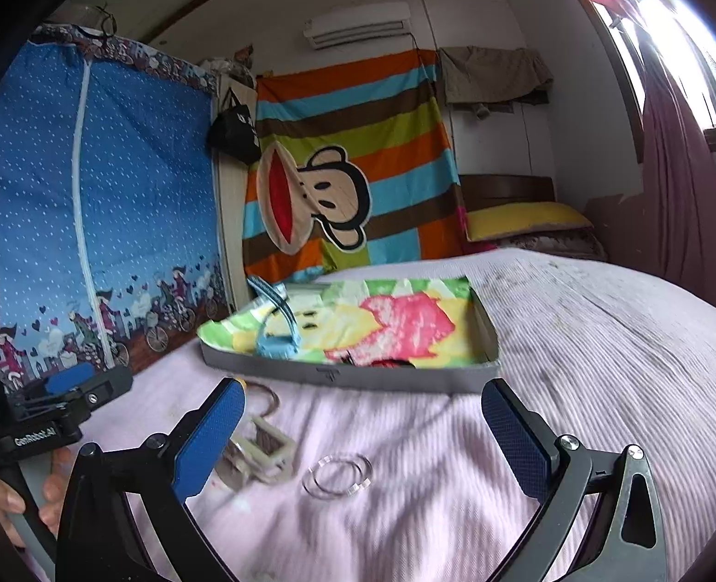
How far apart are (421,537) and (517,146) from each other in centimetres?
200.9

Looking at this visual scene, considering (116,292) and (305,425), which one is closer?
(305,425)

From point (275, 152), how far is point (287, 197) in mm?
330

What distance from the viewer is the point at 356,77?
4.988ft

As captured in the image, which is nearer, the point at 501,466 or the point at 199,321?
the point at 501,466

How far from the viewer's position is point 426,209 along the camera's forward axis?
59.89 inches

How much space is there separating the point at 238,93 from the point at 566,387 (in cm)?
195.0

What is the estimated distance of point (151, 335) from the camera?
0.808 metres

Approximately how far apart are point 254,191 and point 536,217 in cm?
152.1

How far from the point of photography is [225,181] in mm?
1337

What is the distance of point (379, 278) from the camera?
0.592 meters

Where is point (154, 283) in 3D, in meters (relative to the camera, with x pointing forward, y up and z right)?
(0.835, 0.034, -0.739)

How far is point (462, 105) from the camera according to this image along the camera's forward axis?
1480 mm

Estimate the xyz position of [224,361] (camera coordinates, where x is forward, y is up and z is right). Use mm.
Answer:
(307, -84, -161)

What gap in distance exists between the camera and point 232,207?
141.8 cm

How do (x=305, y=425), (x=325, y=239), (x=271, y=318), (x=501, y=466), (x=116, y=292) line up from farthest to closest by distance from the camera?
(x=325, y=239) → (x=116, y=292) → (x=271, y=318) → (x=305, y=425) → (x=501, y=466)

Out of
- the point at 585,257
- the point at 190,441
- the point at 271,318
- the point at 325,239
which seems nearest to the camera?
the point at 190,441

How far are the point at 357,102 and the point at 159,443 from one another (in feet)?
6.479

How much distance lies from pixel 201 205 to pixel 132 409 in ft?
3.729

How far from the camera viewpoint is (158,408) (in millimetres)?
224

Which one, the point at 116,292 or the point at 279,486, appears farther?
the point at 116,292

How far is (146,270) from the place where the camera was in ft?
2.630

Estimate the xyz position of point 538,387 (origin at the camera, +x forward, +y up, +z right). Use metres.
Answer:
(0.215, -0.090, 0.170)
